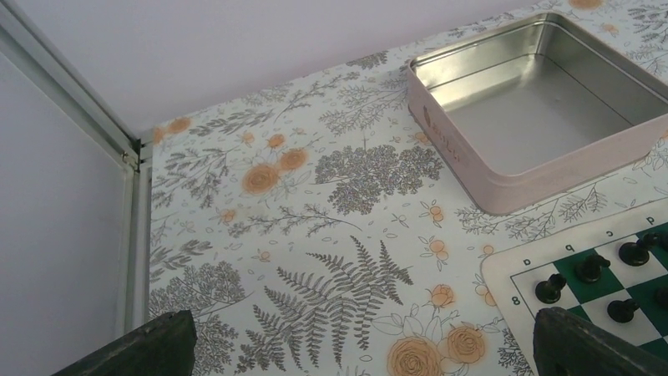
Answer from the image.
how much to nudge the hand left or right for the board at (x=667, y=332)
8.5 in to the right
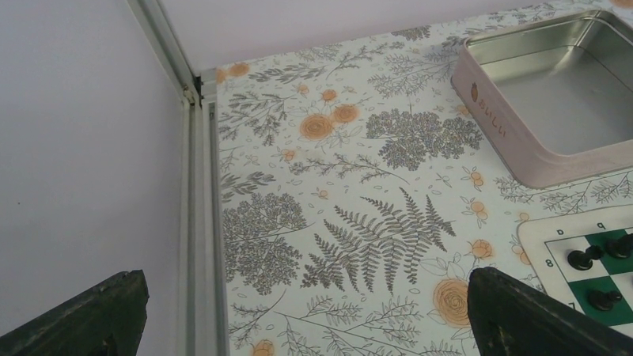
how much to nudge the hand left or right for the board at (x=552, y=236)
9.2 in to the right
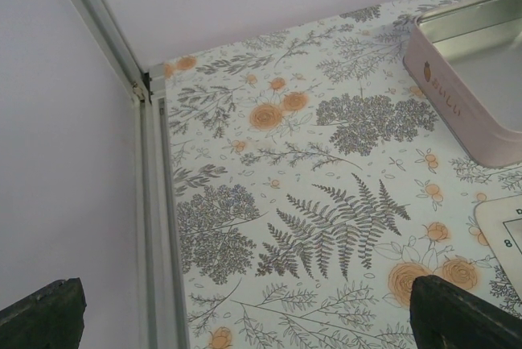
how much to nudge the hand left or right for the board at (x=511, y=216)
9.6 in to the right
